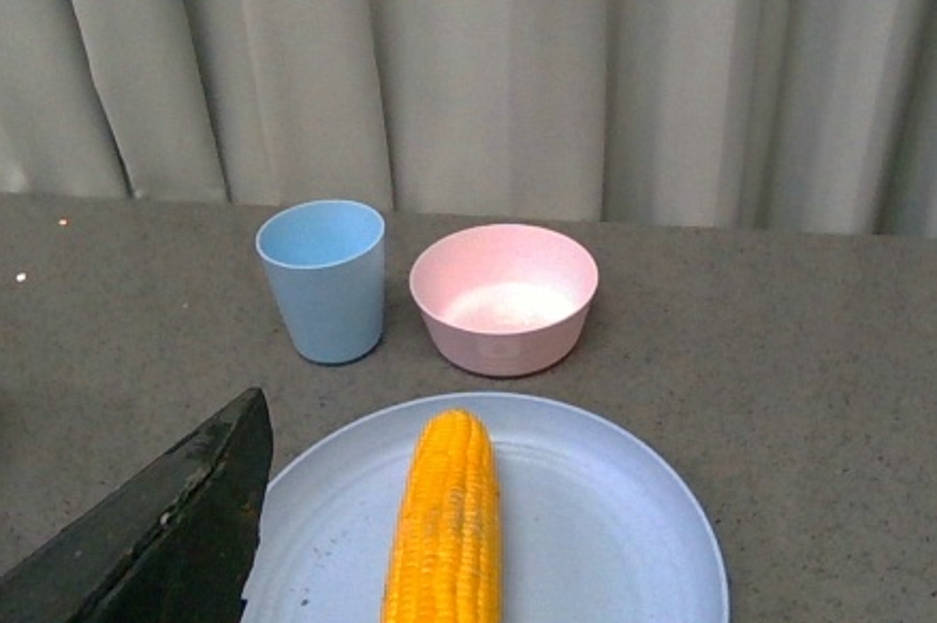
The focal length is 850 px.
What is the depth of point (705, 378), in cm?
52.2
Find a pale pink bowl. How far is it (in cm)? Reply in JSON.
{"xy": [502, 293], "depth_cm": 58.8}
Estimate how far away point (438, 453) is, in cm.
40.7
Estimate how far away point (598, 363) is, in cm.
53.5
